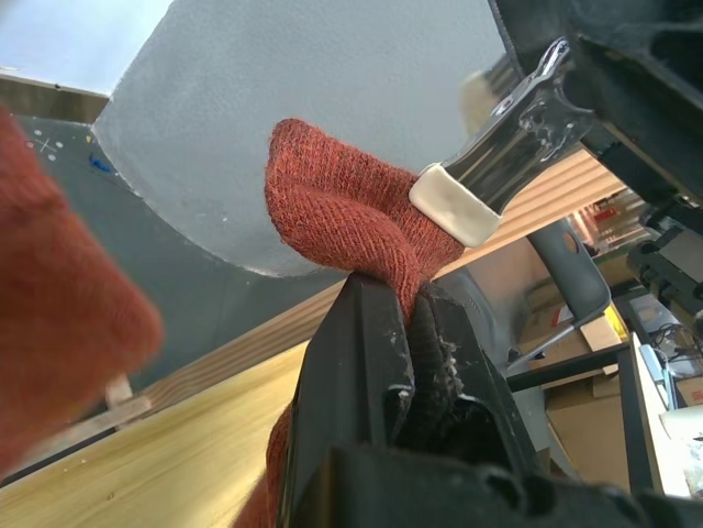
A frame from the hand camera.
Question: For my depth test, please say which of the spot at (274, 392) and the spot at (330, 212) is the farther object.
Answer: the spot at (274, 392)

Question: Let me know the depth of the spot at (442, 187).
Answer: 10.1 cm

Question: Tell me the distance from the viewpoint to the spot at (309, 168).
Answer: 10.0 cm

